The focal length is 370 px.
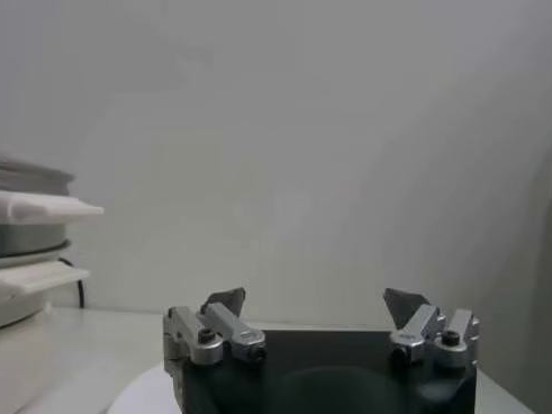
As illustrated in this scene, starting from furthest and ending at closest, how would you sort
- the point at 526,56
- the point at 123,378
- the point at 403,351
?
the point at 526,56 > the point at 123,378 > the point at 403,351

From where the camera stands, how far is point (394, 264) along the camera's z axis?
0.667 metres

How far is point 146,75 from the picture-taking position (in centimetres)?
66.4

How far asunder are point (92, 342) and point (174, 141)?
1.130ft

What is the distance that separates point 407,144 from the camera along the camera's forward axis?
0.660 meters

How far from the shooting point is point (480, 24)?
0.648m

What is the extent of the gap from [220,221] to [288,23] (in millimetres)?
372

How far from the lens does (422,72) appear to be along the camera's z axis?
0.654m

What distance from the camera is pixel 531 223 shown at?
66.3cm

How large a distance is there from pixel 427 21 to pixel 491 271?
0.475 meters

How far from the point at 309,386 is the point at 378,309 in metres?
0.585

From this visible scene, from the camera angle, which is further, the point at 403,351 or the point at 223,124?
the point at 223,124

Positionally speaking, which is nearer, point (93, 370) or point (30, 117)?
point (93, 370)

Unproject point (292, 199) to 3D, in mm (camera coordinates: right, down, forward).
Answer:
(32, -13, 665)

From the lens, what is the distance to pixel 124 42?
66.3cm

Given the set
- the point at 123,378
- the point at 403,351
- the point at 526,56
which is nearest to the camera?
the point at 403,351

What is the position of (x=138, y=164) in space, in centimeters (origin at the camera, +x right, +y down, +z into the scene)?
(-24.2, -7.5, 66.8)

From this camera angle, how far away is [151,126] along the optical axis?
26.23 inches

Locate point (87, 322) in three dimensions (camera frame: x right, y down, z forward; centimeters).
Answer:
(-30.1, 18.4, 60.4)

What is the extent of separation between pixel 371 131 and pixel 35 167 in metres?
0.515

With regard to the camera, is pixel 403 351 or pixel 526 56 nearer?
pixel 403 351

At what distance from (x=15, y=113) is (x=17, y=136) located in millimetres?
41

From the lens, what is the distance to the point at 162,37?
66.1 centimetres
